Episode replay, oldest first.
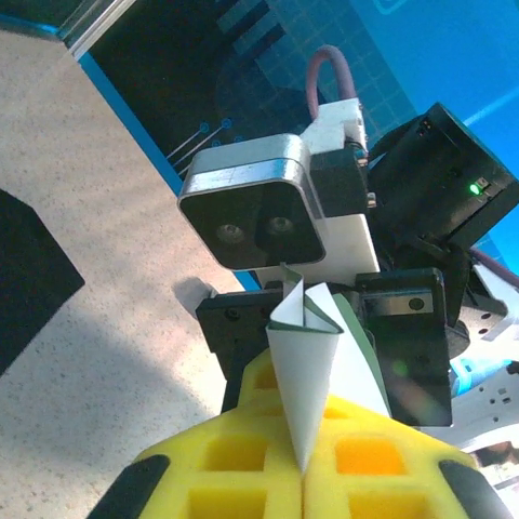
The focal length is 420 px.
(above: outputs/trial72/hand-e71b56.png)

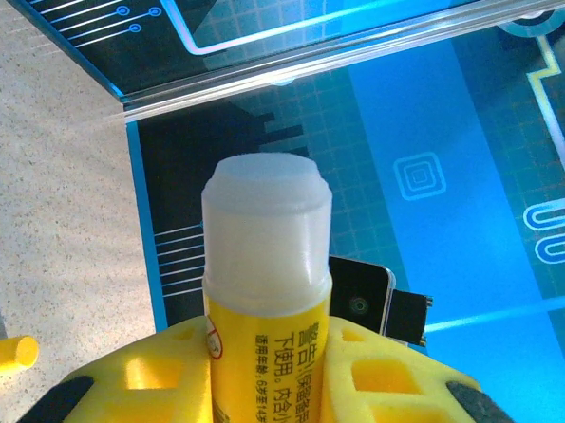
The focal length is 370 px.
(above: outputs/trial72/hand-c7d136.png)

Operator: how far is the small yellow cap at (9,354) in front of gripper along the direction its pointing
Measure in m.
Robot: 0.124 meters
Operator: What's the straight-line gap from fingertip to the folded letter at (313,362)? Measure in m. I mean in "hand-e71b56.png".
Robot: 0.034 meters
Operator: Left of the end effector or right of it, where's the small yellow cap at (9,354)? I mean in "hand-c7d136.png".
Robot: left
